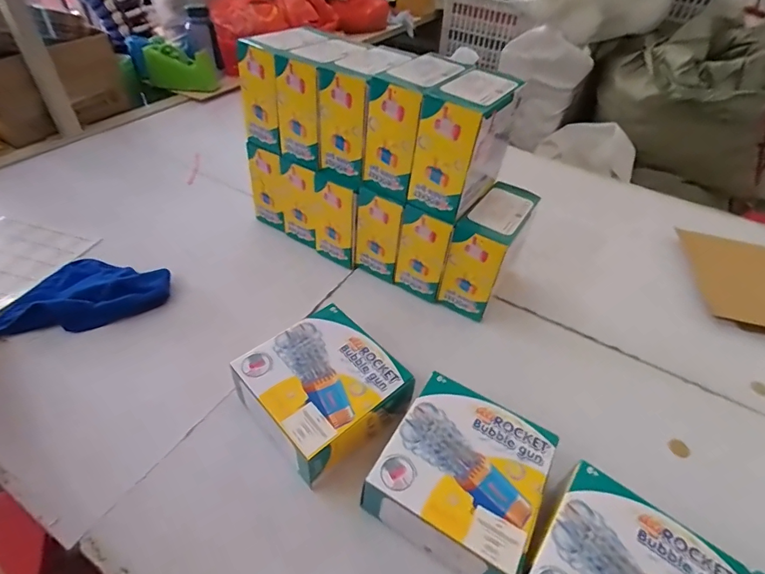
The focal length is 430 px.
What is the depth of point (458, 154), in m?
0.57
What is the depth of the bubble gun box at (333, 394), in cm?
54.0
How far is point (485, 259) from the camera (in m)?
0.66
